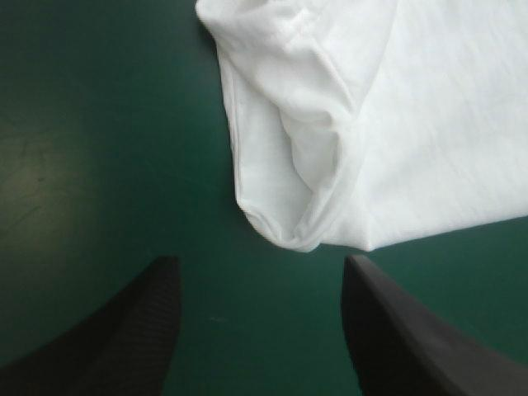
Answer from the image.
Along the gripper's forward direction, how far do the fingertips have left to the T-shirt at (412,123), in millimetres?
approx. 110 mm

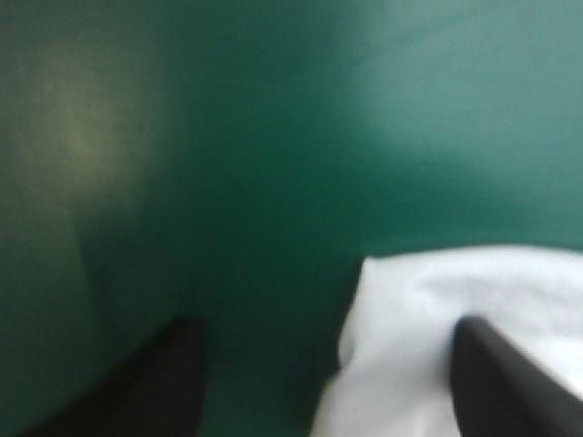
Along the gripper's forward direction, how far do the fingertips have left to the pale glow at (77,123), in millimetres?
approx. 5 mm

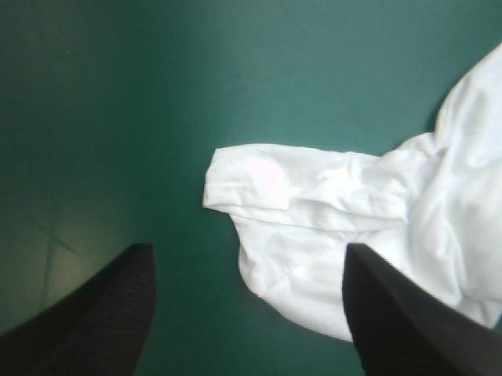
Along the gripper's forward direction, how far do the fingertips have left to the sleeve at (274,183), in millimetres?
approx. 203 mm

